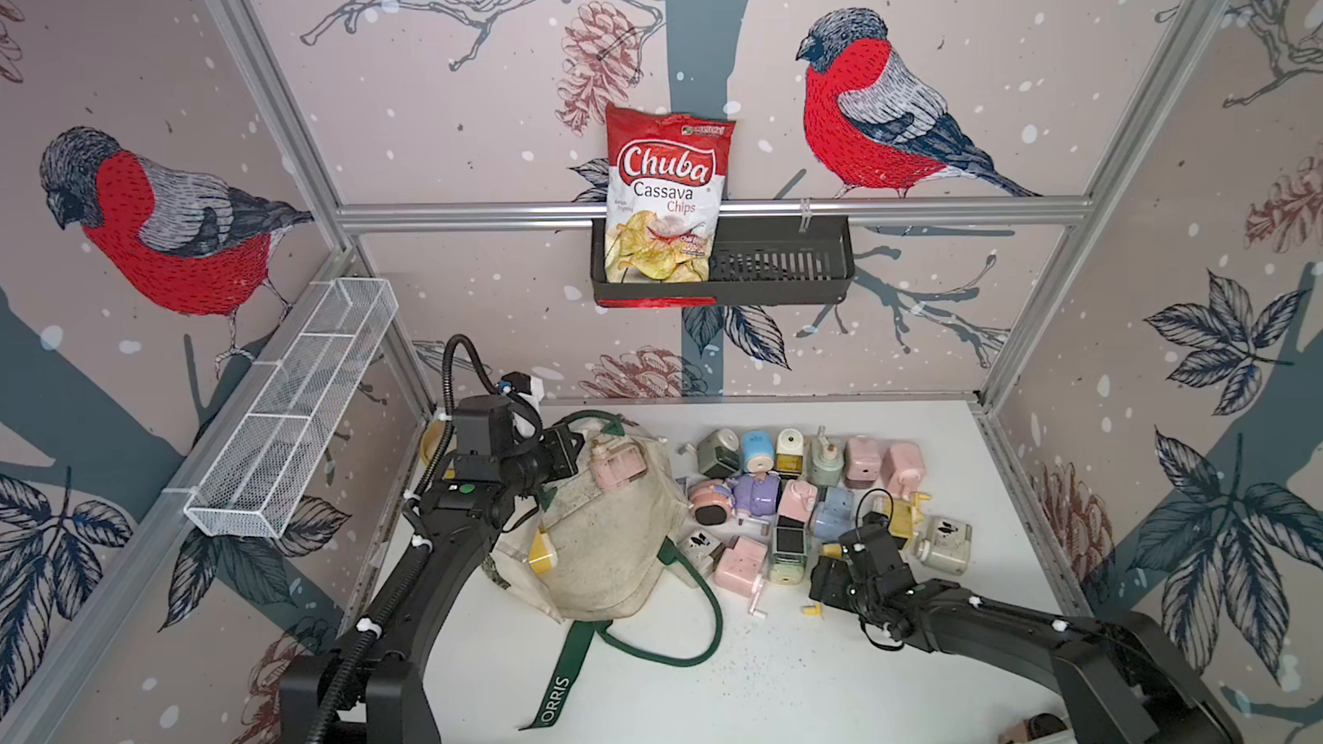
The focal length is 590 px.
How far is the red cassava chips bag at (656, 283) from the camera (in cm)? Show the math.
Real span ≈ 15.8 cm
Edges: (605, 283), (708, 283)
Apparent span = 708 - 605 = 103 px
Distance from the camera = focal length · real span / apparent span = 590 · 15.8 / 103 = 90.5 cm
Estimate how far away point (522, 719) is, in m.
0.830
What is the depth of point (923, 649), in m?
0.657
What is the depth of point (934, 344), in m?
1.184
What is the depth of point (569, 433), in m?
0.757
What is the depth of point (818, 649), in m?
0.900
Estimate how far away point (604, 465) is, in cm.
102.8
